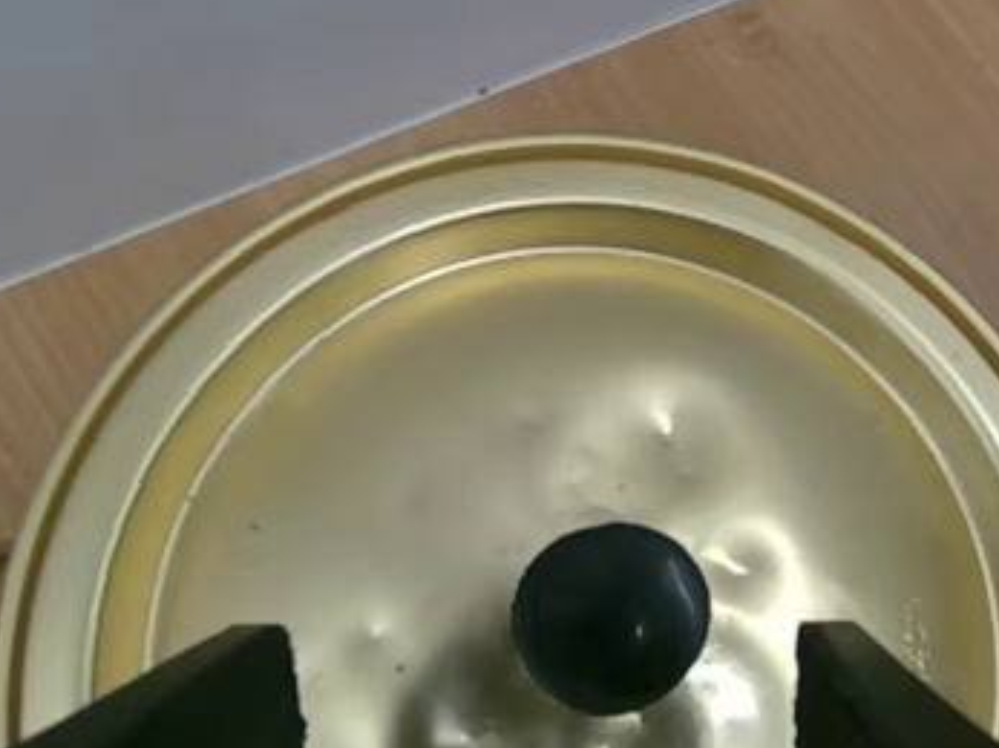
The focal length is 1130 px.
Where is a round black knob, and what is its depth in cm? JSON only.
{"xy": [608, 614], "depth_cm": 14.4}
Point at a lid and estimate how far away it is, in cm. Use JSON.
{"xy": [493, 349], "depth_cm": 18.4}
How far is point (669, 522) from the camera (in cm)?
17.5
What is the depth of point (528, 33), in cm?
26.6
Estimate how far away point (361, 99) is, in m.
0.26
